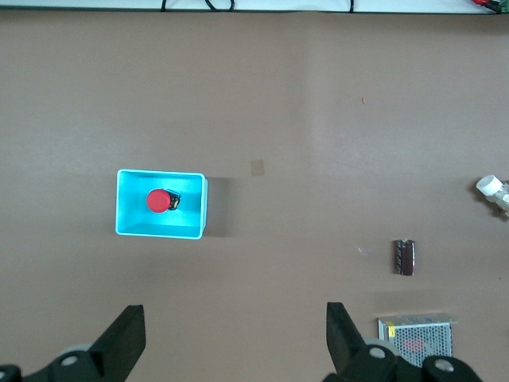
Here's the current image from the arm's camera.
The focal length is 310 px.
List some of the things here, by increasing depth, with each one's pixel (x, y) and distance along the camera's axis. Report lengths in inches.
1. bottle with red cap: [159, 200]; 19.5 in
2. metal power supply: [417, 337]; 21.4 in
3. blue plastic bin: [134, 217]; 21.9 in

